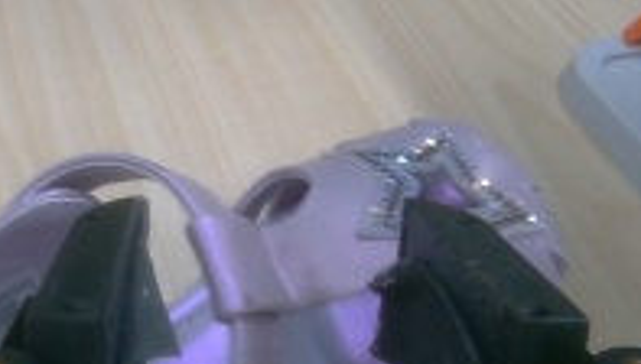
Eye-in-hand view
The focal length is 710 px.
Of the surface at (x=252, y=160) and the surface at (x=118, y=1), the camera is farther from the surface at (x=118, y=1).
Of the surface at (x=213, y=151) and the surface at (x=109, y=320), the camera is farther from the surface at (x=213, y=151).
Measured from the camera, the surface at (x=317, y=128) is 0.228 m away.
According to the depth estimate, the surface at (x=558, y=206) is 0.228 m from the camera.
